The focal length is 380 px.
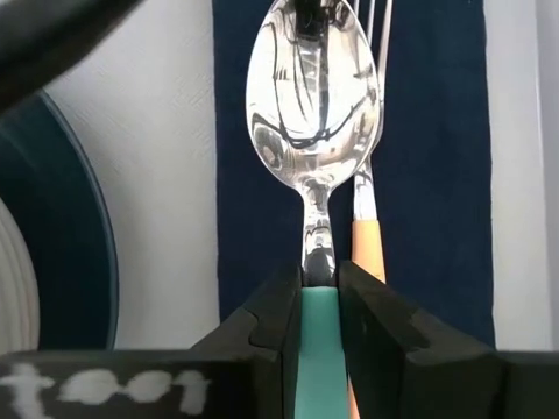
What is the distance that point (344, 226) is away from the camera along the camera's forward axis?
0.160 meters

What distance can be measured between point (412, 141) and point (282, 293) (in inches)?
4.34

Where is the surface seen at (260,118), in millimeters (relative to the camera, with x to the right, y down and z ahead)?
(-6, -28, 115)

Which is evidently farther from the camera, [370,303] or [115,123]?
[115,123]

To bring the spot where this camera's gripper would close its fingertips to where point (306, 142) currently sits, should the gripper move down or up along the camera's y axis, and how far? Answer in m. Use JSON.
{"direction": "up", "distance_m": 0.040}

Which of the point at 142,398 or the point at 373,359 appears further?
the point at 373,359

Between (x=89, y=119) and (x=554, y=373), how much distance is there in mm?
169

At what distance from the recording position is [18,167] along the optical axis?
0.137m

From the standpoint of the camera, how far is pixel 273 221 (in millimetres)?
157

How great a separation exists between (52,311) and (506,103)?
209 millimetres

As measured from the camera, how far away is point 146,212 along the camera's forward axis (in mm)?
158

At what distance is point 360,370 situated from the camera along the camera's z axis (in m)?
0.083

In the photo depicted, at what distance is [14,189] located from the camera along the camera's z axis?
139 mm

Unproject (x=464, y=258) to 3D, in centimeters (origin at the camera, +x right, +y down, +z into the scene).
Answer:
(8.1, 2.2, 16.3)

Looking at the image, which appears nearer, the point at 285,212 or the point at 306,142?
the point at 306,142

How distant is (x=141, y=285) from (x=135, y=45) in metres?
0.100

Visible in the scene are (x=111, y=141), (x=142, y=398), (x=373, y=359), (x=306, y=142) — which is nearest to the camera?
(x=142, y=398)

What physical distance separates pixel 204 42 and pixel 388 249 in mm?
118

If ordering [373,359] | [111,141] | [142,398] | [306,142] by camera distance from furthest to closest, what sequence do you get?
[111,141]
[306,142]
[373,359]
[142,398]

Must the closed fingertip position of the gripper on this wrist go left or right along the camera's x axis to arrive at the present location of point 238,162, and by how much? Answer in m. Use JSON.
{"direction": "left", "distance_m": 0.029}

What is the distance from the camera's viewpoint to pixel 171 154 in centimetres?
15.9

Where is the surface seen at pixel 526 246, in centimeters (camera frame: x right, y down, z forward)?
(11.4, 1.7, 16.9)

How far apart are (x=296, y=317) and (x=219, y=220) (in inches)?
3.21

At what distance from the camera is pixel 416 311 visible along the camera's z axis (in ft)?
0.240

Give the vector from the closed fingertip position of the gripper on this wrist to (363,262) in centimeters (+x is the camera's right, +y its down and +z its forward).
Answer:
(2.2, 0.2, 4.6)

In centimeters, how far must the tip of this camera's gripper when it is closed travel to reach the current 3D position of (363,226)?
5.5

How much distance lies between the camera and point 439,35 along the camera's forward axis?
164mm
